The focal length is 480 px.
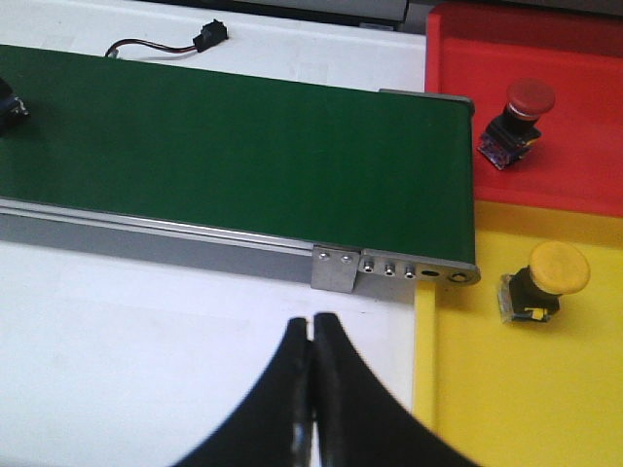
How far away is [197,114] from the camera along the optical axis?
0.385 metres

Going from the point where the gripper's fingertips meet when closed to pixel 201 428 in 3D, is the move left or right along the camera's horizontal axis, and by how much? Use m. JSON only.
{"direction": "left", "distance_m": 0.078}

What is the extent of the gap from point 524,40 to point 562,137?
13.3 centimetres

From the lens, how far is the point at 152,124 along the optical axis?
1.243 ft

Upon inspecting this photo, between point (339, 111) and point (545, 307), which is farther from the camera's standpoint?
point (339, 111)

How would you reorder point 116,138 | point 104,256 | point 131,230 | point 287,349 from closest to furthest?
point 287,349 < point 131,230 < point 116,138 < point 104,256

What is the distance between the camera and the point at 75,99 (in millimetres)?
392

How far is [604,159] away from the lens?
0.451 meters

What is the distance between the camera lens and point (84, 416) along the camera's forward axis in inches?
13.08

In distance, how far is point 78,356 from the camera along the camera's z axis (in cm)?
35.4

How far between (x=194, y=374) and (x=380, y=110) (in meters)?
0.249

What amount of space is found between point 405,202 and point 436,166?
1.65 inches

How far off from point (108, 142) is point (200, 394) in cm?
20.1

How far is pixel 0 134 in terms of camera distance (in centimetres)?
37.1

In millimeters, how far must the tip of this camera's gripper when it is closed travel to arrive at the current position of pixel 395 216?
230

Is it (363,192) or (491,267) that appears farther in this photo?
(491,267)

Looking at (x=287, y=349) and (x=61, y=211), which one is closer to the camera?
(x=287, y=349)

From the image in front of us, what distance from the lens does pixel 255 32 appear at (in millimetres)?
548

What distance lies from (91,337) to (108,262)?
0.209 feet

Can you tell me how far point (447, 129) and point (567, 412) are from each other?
221 mm

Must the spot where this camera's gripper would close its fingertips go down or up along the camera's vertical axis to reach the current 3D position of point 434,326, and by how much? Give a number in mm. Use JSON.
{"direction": "down", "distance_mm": 41}

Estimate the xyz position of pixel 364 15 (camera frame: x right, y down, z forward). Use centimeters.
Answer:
(5.7, -24.1, 55.4)

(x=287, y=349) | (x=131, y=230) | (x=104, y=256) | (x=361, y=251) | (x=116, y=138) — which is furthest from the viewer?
(x=104, y=256)

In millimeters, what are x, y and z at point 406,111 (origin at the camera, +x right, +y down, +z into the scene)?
(74, -91, 388)

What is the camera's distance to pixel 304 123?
1.251ft

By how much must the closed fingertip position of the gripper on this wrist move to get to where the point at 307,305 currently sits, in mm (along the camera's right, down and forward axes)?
(-7, 34, 260)

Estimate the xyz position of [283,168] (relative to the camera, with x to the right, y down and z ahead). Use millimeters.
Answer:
(-24, -41, 358)
